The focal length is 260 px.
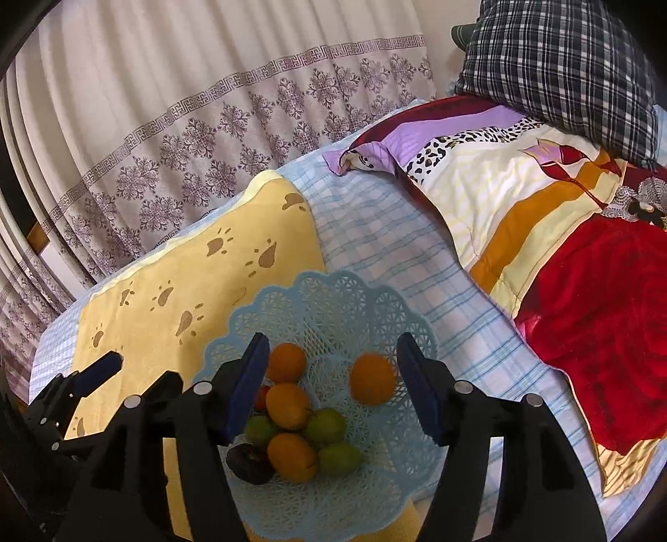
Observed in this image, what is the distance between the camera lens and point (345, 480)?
14.1 cm

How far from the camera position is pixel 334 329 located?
8.72 inches

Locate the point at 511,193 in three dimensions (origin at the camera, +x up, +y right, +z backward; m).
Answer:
(0.080, 0.181, -0.200)

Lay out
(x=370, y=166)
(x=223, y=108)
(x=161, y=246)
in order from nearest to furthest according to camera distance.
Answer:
(x=370, y=166) < (x=161, y=246) < (x=223, y=108)

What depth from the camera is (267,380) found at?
0.741ft

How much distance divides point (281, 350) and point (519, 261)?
8.58 inches

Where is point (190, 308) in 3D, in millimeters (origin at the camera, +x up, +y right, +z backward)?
(-52, -208, -337)

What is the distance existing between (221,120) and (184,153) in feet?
0.532

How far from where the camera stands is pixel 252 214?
16.91 inches

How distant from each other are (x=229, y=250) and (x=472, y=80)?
0.568 metres

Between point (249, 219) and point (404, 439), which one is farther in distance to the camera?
point (249, 219)

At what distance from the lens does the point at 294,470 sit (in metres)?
0.142

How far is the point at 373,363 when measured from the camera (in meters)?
0.171

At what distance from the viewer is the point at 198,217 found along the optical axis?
794 mm

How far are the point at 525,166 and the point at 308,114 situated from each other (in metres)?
0.706

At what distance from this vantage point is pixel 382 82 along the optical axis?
73.1 cm

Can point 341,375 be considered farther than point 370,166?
No
